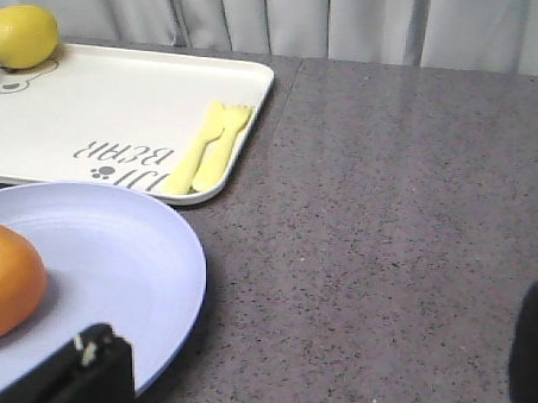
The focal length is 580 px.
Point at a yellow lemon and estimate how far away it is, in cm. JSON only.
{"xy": [19, 35], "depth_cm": 62.7}
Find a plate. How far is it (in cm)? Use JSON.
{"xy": [123, 256], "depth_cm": 41.7}
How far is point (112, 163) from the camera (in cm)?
51.6
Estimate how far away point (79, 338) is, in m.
0.105
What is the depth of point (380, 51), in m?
0.714
